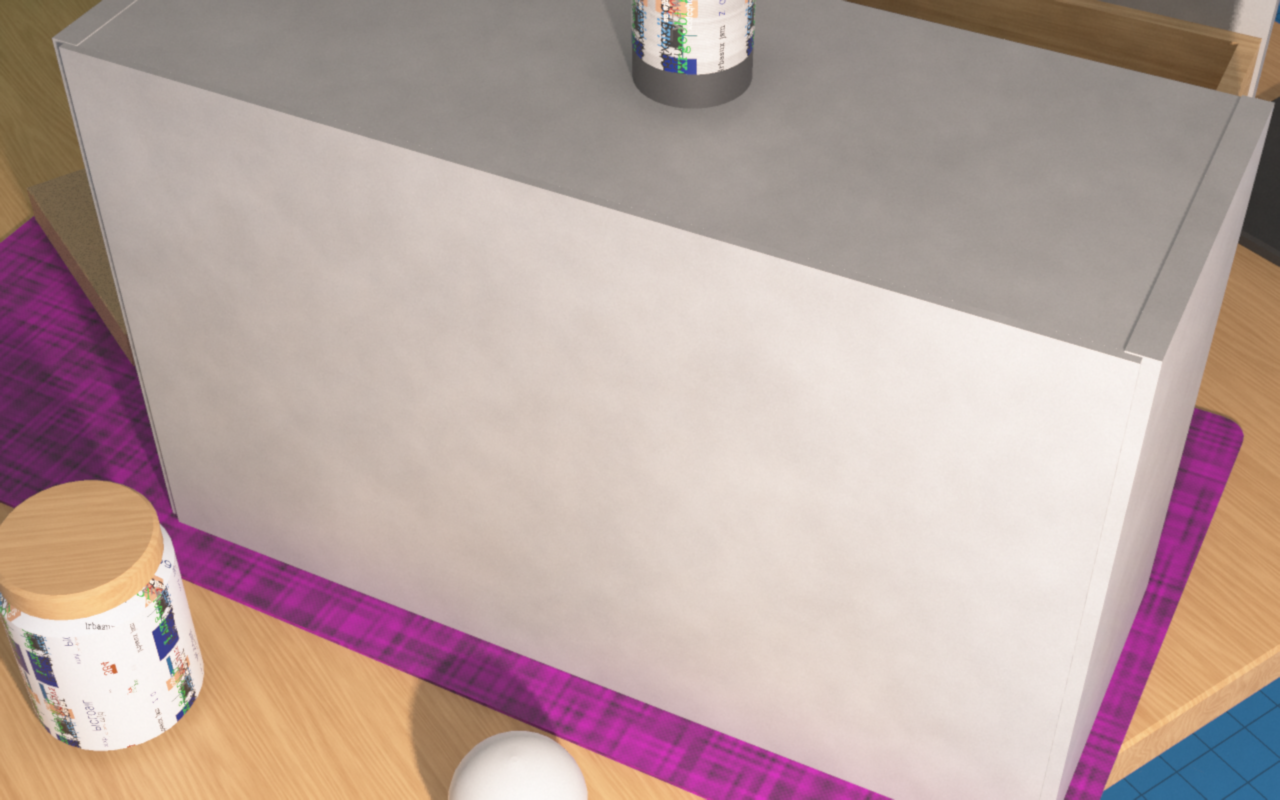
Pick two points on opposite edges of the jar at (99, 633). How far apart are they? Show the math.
Physical span ≈ 11.7 cm
Endpoints: (61, 485), (129, 746)
Span in pixels = √((129 − 61)² + (746 − 485)²) = 270 px
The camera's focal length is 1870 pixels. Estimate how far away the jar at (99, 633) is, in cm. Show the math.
Depth = focal length × physical span ÷ span in pixels = 1870 × 11.7 ÷ 270 = 81.0 cm
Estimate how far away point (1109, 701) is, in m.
0.826
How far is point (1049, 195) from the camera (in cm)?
65.3
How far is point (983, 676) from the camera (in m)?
0.714
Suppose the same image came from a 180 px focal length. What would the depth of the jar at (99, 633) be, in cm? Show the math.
Depth = focal length × physical span ÷ span in pixels = 180 × 11.7 ÷ 270 = 7.8 cm
